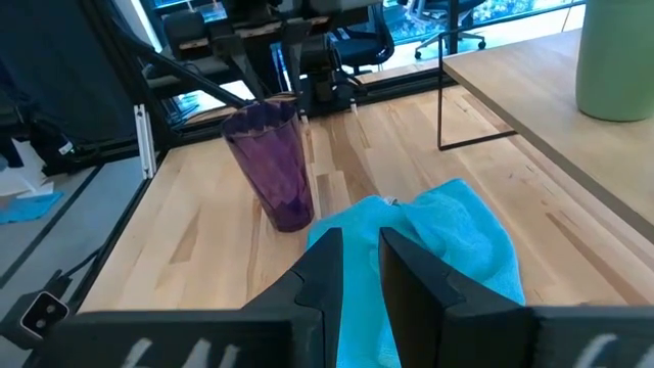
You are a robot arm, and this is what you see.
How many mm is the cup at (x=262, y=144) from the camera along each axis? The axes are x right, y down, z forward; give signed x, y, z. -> (-76, -42, 355)
